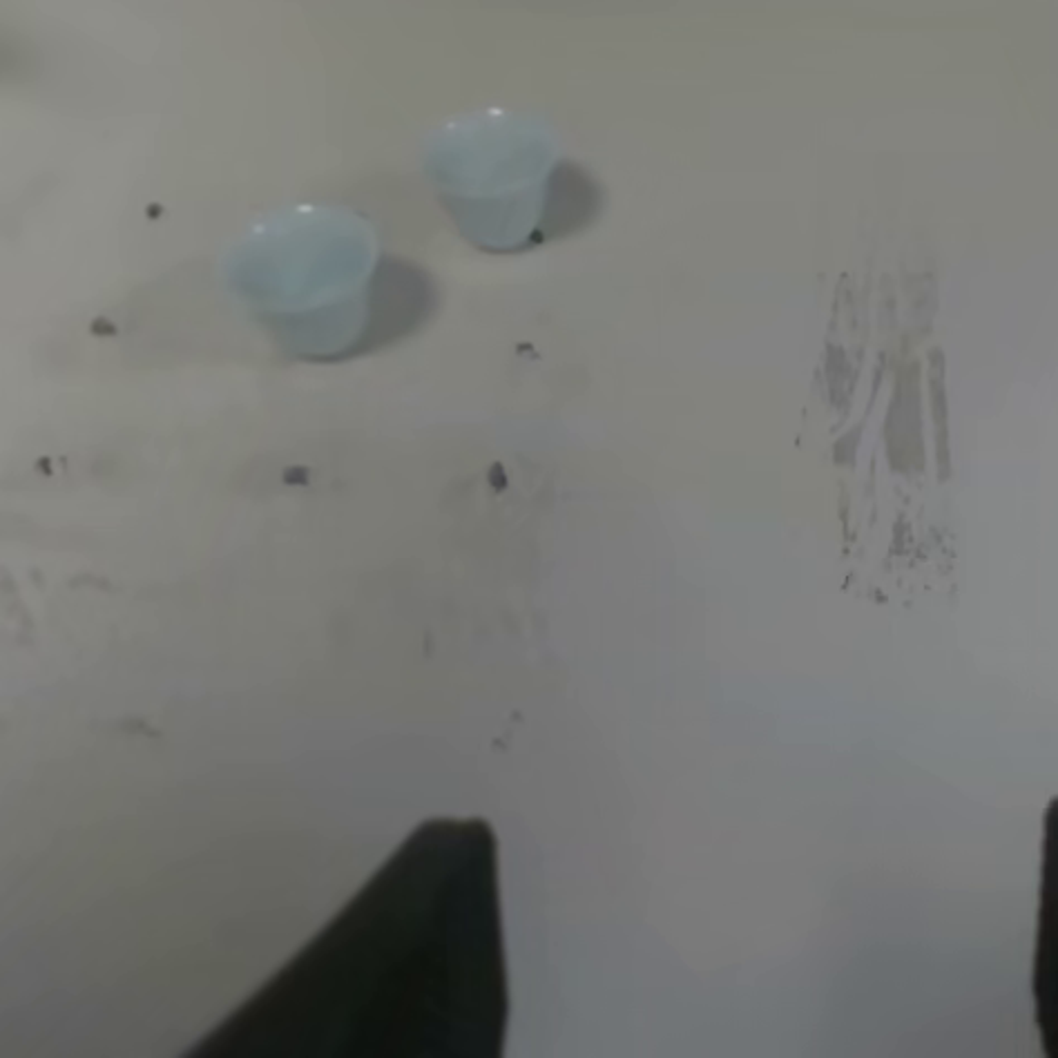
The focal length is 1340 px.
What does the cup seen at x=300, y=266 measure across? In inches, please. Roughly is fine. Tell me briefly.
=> The breadth of the cup seen at x=300, y=266 is about 2 inches.
